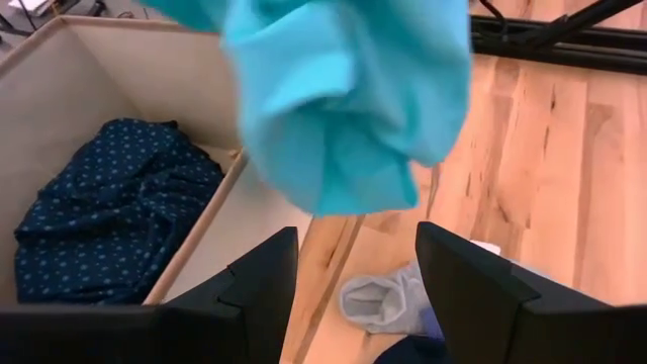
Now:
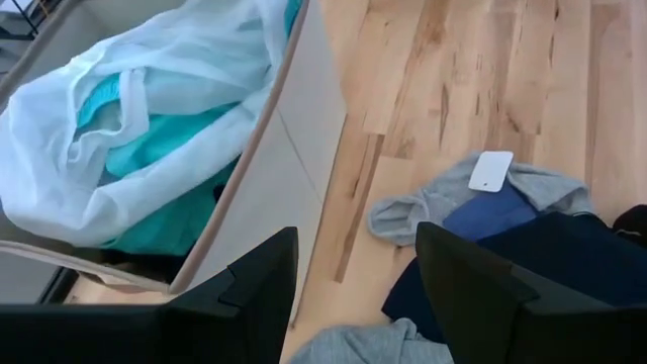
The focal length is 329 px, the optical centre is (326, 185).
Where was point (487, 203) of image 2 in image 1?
hidden
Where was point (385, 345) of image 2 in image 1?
out of view
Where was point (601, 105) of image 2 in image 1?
[592, 207]
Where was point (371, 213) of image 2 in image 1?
[344, 290]
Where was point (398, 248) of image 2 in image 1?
[368, 335]
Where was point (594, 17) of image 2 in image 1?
[589, 115]
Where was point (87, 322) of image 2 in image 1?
on the gripper
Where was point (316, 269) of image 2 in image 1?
hidden
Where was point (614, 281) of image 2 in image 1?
out of view
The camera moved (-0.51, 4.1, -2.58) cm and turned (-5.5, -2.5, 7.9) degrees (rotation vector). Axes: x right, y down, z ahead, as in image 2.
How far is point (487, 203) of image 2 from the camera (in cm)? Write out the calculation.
In image 1: hidden, so can't triangulate
Depth ≈ 33.9 cm
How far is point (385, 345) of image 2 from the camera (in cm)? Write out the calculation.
In image 1: out of view, so can't triangulate
Depth ≈ 29.5 cm
